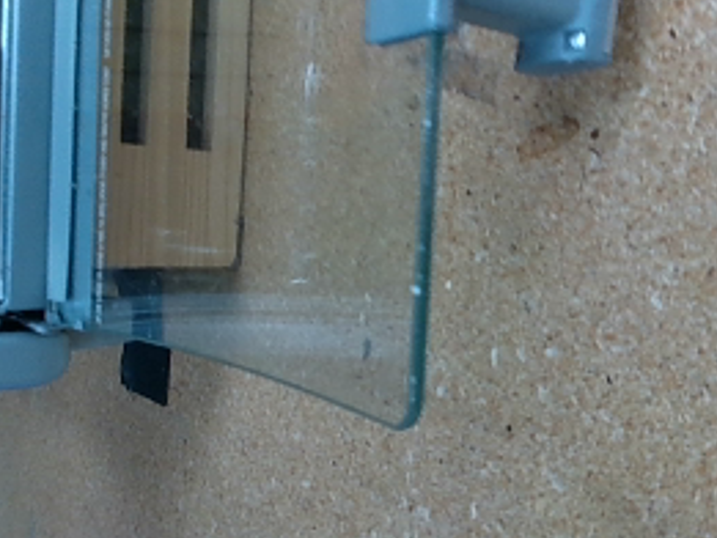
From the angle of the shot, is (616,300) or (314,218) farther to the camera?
(314,218)

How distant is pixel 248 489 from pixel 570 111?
0.197 meters

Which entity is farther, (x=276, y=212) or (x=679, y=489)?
(x=276, y=212)

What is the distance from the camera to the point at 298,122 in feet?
0.963

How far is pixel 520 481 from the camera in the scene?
0.213 metres

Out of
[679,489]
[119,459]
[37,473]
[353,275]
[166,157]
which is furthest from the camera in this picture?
[37,473]

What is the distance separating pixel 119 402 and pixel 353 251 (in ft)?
0.698

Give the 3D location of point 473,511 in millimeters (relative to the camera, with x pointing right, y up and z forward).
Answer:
(31, -65, 226)

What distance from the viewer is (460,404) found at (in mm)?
230

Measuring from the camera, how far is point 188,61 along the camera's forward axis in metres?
0.303

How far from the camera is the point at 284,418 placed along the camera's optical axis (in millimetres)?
303

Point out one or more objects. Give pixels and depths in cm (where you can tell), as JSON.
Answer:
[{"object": "speckled table", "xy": [635, 336], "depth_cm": 18.6}, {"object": "glass door", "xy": [306, 199]}]

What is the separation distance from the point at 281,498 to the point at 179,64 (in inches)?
6.28

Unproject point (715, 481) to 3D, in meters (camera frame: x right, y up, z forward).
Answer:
(0.072, -0.043, 0.171)

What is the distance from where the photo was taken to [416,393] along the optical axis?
15.4 cm

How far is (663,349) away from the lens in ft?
0.592

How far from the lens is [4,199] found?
281 mm

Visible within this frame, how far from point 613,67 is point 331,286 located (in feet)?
0.401
